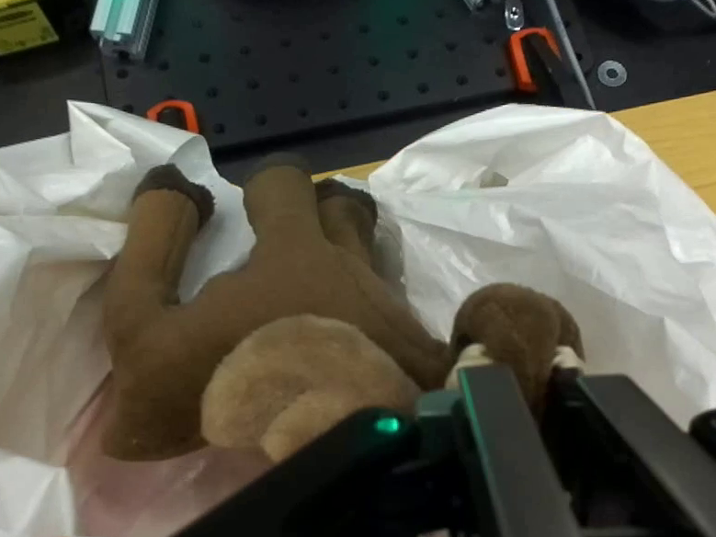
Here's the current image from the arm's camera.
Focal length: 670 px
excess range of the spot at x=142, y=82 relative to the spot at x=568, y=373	27.9 cm
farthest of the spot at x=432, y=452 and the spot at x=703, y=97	The spot at x=703, y=97
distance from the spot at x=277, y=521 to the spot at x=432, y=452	3.7 cm
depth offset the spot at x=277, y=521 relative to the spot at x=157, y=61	-33.6 cm
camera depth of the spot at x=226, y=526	9.1 cm
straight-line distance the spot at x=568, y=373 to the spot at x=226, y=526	8.4 cm
